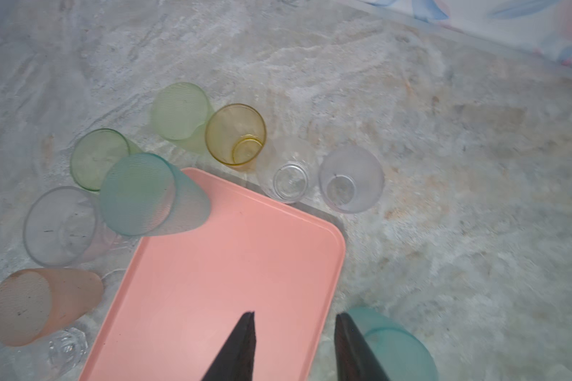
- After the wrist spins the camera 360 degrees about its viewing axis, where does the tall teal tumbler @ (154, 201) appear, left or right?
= left
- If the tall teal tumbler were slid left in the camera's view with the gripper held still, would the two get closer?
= no
